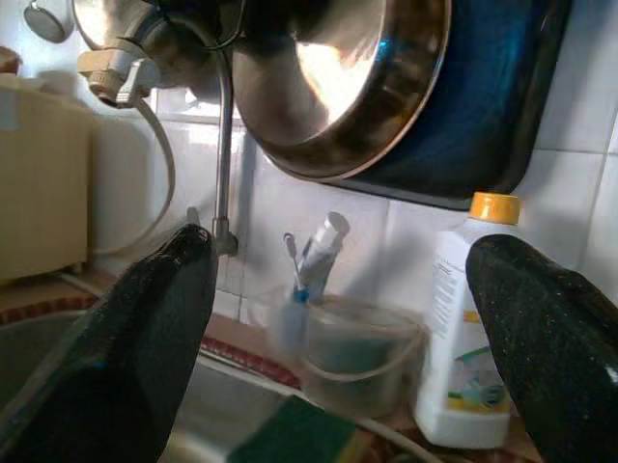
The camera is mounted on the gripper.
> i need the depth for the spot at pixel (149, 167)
The spot at pixel (149, 167) sits about 0.612 m away.
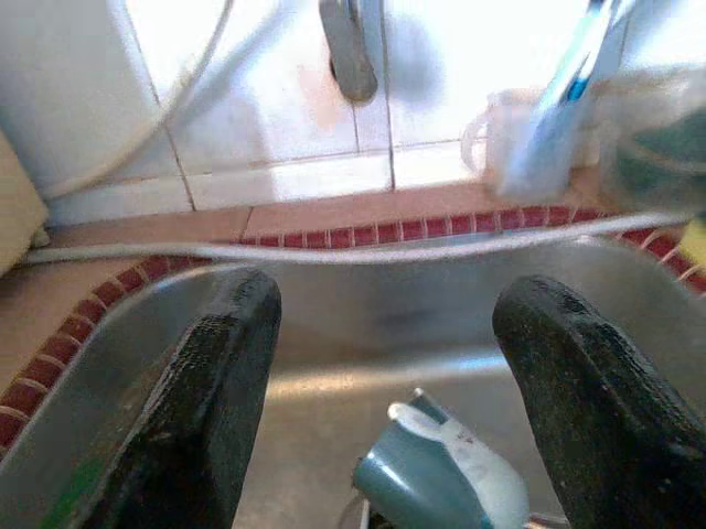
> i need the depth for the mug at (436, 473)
The mug at (436, 473) sits about 0.262 m away.
